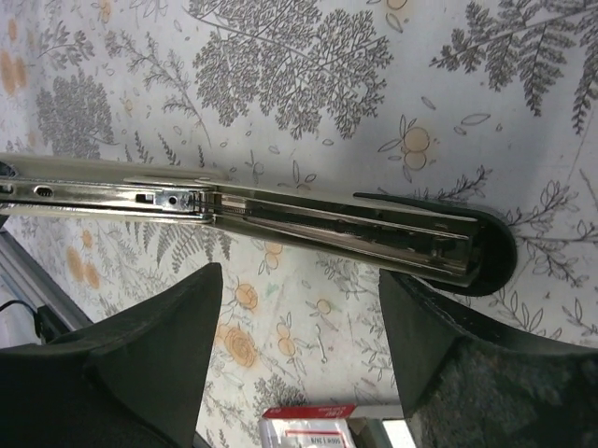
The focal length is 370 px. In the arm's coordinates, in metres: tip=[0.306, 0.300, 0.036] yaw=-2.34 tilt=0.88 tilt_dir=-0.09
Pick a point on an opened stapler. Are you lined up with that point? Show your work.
Opened stapler: pixel (280, 209)
Going straight down, the gripper lands at: (342, 254)
Gap right in the picture ~ -0.010 m
Gap up in the picture ~ 0.025 m
Picture right, in the arm's axes = (cos(yaw), sin(yaw)) = (cos(-2.34), sin(-2.34)) = (-0.696, -0.718)
Picture up, in the arm's axes = (-sin(yaw), cos(yaw)) = (0.718, -0.696)
Move = gap right * picture right + gap up * picture up = -0.010 * (-0.696, -0.718) + 0.025 * (0.718, -0.696) = (0.025, -0.010) m
Target = tip + move = (0.306, 0.300) + (0.025, -0.010) = (0.331, 0.290) m
Distance to move = sqrt(0.025**2 + (-0.010)**2) = 0.027 m
Lined up (within 0.02 m)? 0.027 >= 0.02, so no
